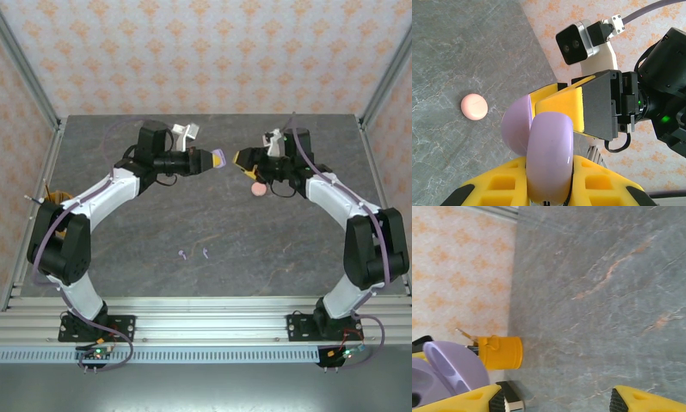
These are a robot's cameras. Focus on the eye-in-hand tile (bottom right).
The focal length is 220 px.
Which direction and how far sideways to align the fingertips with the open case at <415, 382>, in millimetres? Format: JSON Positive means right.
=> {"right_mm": -74}
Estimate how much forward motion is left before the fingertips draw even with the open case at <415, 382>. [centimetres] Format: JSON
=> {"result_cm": 1.7}
